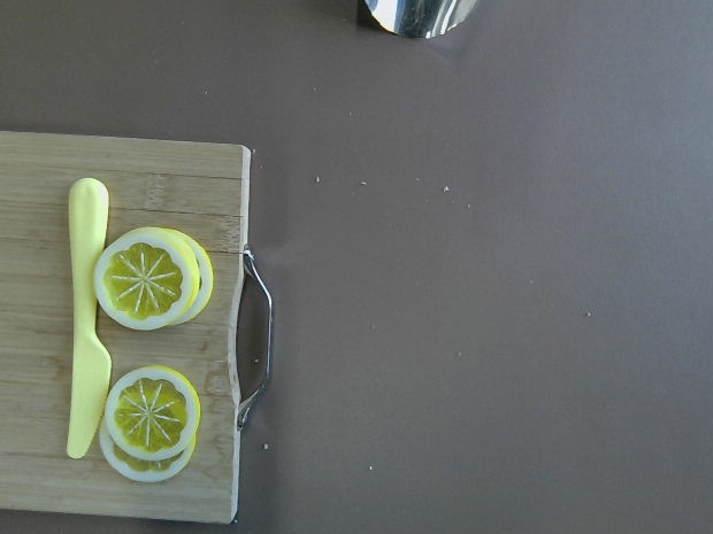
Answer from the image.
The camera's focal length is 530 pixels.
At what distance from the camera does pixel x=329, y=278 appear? about 33.9 centimeters
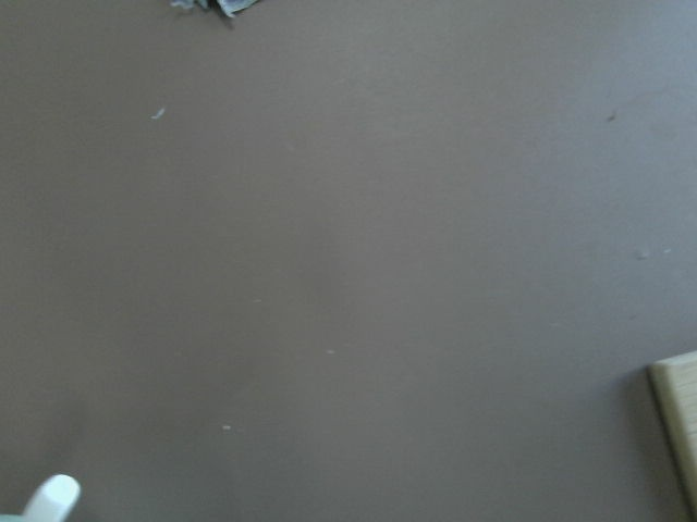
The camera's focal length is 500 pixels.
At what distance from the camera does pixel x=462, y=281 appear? about 31.5 centimeters
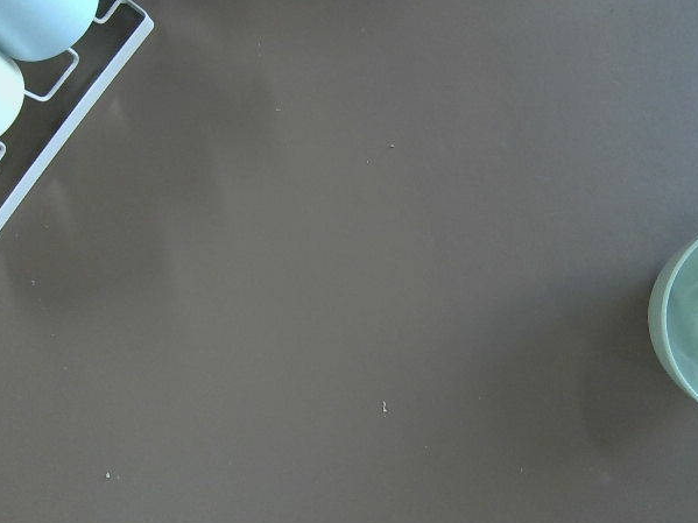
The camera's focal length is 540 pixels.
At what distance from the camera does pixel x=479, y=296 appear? about 39.5 centimeters
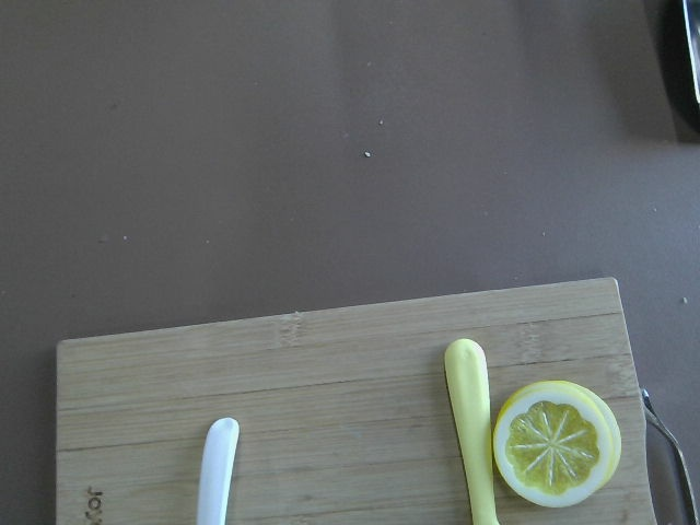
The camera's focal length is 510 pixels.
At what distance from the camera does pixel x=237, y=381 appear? about 28.9 centimeters
